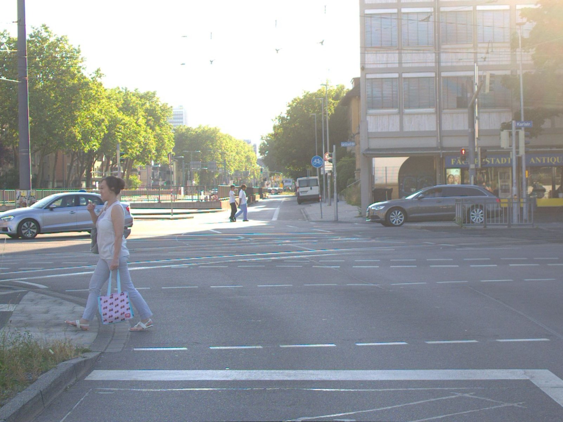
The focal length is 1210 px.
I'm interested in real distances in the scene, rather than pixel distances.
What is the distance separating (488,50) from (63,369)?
166ft

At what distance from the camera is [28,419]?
7.45 m

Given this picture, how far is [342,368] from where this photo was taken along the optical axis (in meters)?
9.94

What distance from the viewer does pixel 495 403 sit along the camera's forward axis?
8.39 metres

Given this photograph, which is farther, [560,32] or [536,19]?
[536,19]

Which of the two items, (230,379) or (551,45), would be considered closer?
(230,379)

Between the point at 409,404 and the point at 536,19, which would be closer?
the point at 409,404

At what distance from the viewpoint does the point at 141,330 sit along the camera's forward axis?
12403mm

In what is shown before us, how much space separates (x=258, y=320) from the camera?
13.3 m

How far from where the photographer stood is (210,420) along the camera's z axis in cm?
774

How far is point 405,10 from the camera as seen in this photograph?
57765 mm

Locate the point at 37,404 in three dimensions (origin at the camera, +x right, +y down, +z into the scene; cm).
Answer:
(-156, 123, 774)

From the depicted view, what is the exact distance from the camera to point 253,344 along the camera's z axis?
11462mm

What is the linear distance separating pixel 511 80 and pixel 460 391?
48.4m

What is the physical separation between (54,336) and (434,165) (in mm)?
51519

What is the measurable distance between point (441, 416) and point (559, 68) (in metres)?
48.7

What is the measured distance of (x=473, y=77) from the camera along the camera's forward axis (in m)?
57.6

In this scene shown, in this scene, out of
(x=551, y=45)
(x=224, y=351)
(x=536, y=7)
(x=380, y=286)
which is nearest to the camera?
(x=224, y=351)

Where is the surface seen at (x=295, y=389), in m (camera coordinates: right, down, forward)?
(0.10, 1.32, 9.02)

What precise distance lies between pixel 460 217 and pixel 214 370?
110 feet

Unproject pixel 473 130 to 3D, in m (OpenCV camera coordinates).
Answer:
(9.20, -3.81, 57.72)

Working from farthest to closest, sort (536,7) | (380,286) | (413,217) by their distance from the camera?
(536,7)
(413,217)
(380,286)

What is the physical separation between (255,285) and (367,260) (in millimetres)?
5593
